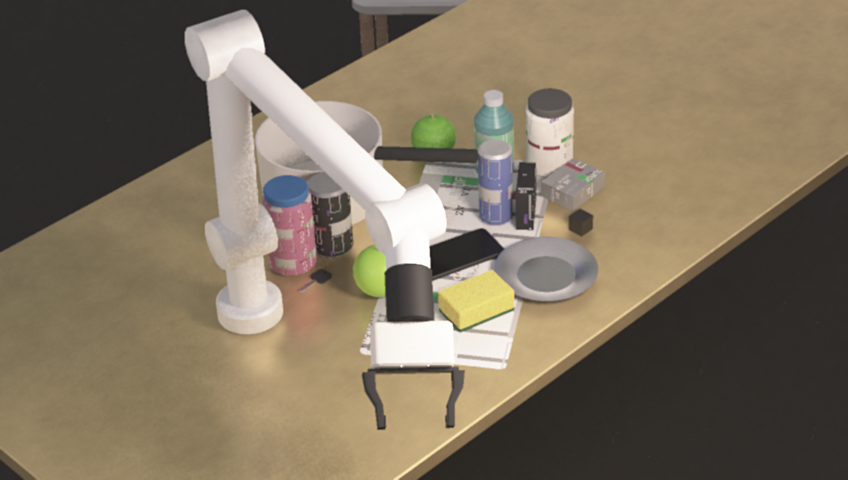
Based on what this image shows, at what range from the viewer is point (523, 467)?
3383 millimetres

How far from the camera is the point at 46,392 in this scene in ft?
8.455

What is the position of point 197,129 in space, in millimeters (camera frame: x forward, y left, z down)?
(4326, 540, -263)

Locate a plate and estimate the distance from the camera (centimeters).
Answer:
(547, 268), 275.5 centimeters

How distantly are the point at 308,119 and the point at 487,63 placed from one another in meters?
0.929

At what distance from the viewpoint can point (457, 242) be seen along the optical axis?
2808 millimetres

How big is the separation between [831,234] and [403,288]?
1842 mm

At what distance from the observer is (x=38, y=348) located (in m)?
2.655

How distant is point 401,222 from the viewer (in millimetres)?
2334

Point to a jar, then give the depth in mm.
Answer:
[290,224], 2704 mm

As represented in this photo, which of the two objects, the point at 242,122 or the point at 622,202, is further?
the point at 622,202

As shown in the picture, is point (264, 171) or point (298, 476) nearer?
point (298, 476)

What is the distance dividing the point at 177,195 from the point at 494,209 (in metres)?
0.525

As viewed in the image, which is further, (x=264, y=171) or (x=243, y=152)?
(x=264, y=171)

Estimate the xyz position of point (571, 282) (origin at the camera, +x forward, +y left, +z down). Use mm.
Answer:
(2726, -221, 64)

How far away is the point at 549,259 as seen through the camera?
277.3 centimetres

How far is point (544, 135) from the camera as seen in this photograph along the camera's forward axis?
113.98 inches

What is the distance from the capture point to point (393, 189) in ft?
7.731

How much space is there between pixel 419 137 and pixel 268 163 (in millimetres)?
280
